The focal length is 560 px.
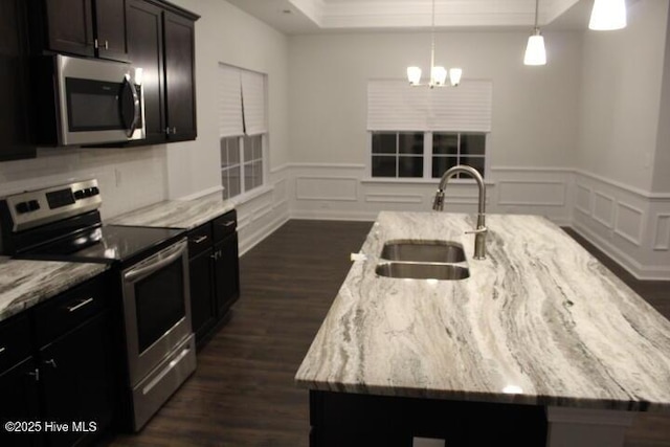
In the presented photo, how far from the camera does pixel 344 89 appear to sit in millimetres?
8070

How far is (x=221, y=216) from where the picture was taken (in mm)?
3941

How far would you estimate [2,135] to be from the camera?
7.80ft

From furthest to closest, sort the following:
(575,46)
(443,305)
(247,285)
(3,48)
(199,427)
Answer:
(575,46) > (247,285) > (199,427) > (3,48) > (443,305)

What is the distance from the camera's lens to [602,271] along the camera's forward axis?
240cm

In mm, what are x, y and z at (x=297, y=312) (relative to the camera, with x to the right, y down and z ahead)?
(-299, 717, 4480)

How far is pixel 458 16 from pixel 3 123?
6134mm

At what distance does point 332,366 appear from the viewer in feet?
4.94

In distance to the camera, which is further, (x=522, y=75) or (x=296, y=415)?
(x=522, y=75)

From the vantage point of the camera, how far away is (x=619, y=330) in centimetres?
176

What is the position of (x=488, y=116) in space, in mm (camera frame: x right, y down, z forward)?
(2162, -1505, 7844)

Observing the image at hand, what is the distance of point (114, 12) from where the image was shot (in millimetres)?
3094

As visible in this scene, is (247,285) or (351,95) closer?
(247,285)

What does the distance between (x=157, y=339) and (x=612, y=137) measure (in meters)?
5.51

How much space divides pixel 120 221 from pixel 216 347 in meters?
1.05

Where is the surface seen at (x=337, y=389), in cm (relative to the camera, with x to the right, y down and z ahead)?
(1, 42, 142)

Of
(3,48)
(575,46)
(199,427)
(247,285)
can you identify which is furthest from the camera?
(575,46)

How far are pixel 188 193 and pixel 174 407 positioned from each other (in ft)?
7.21

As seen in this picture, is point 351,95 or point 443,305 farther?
point 351,95

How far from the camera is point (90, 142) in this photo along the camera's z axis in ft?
9.27

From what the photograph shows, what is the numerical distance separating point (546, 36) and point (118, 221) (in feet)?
20.7

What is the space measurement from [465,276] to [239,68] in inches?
175

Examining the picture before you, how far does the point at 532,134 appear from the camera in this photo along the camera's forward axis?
7.82 metres
